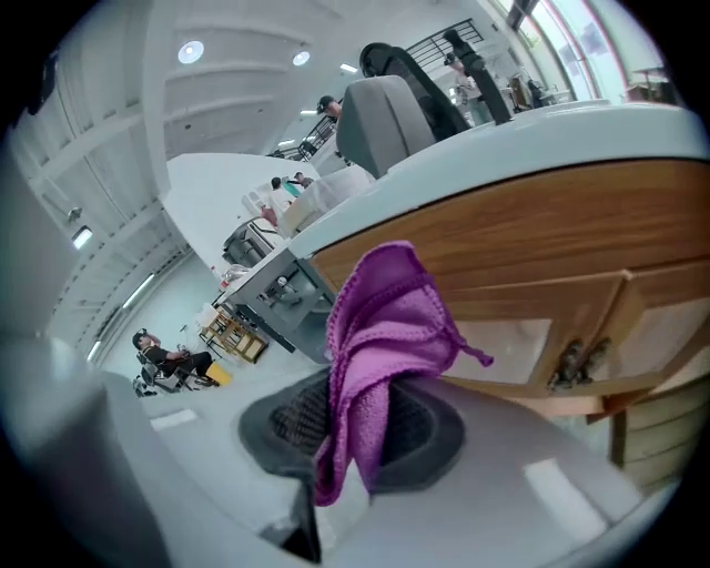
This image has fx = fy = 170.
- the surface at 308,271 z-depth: 3.4 ft
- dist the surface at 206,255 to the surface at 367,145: 9.5 ft
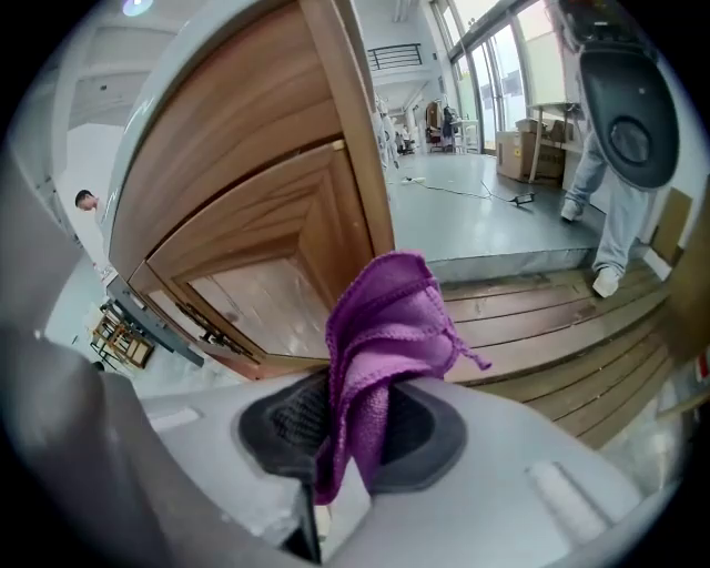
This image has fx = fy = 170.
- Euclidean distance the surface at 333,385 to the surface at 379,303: 0.2 ft
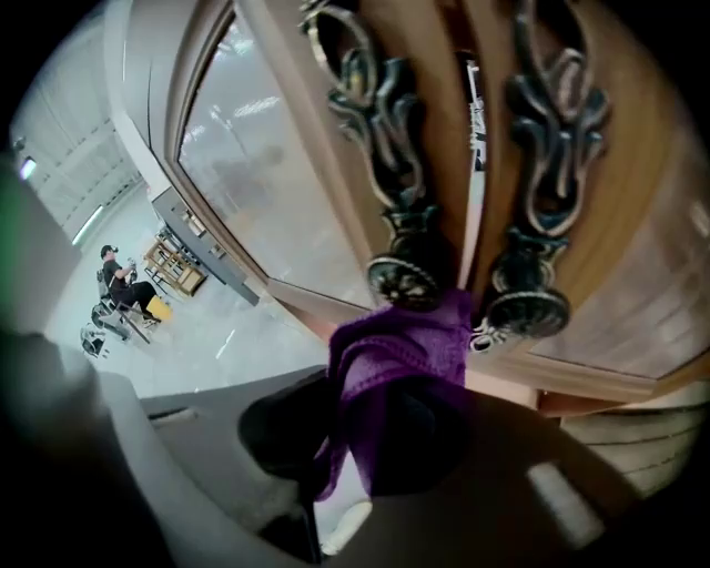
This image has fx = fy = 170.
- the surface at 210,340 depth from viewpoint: 3.2 ft
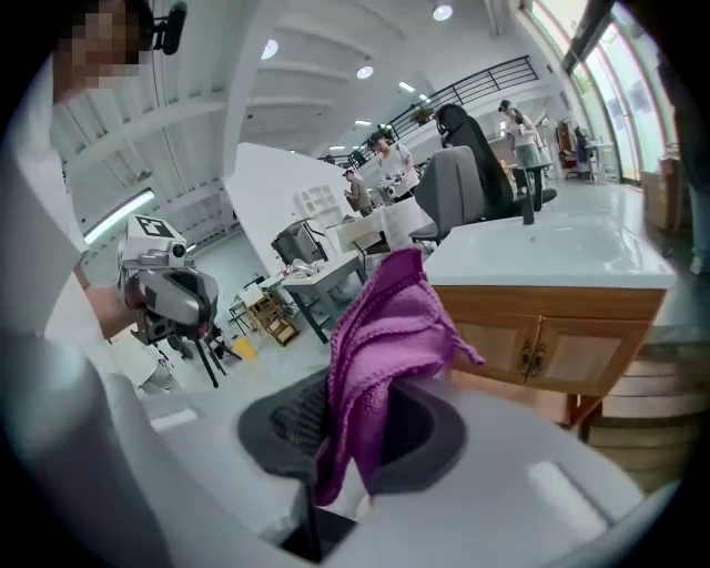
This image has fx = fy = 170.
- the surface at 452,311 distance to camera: 1.7 ft
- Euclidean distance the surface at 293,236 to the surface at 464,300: 8.3 ft
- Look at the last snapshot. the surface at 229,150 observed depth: 5.3 ft
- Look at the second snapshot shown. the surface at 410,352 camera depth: 0.3 ft
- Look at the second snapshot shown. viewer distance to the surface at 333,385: 0.3 ft
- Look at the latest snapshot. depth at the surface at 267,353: 7.1 ft
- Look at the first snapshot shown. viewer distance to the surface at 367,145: 1.9 ft
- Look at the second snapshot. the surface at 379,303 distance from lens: 0.4 ft
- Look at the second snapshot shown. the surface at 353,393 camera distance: 0.3 ft
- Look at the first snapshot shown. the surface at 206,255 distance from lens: 7.1 ft
